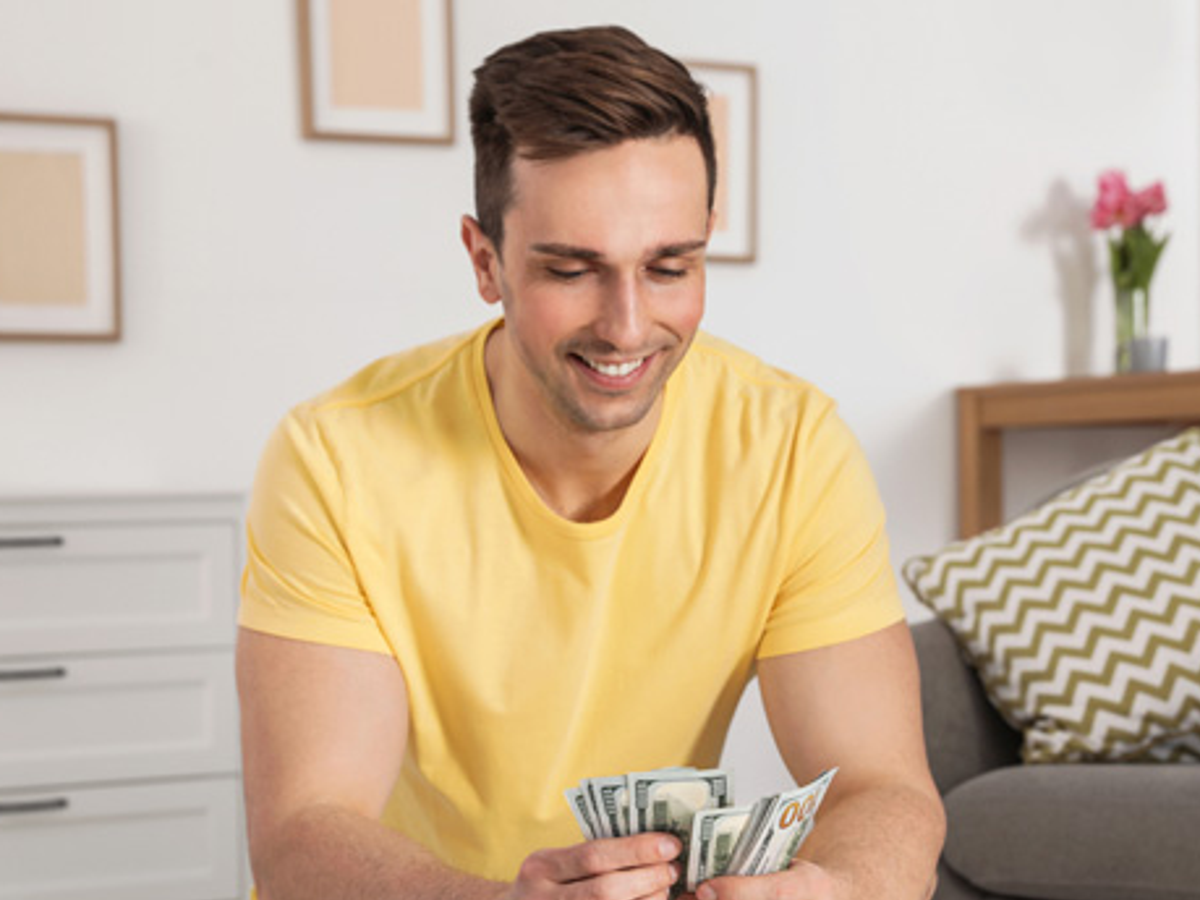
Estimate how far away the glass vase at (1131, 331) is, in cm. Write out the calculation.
Edges: (1131, 289), (1131, 371)
Physical size ≈ 20.6 cm
Size in the image = 371 - 289 = 82 px
Focal length ≈ 1990 px
Distance from the camera = focal length × physical size / size in the image = 1990 × 20.6 / 82 = 499.9 cm
